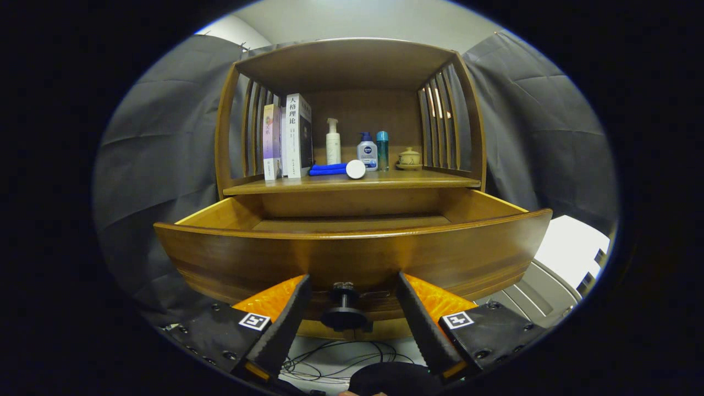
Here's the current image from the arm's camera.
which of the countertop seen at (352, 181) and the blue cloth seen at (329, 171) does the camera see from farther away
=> The blue cloth
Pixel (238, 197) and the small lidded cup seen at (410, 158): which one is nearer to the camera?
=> Pixel (238, 197)
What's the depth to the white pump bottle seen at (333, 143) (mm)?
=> 507 millimeters
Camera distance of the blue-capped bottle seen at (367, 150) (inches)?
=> 20.1 inches
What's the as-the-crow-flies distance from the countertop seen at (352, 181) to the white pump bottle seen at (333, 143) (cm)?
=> 25.9 centimeters
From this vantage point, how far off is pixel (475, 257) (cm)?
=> 13.8 centimeters
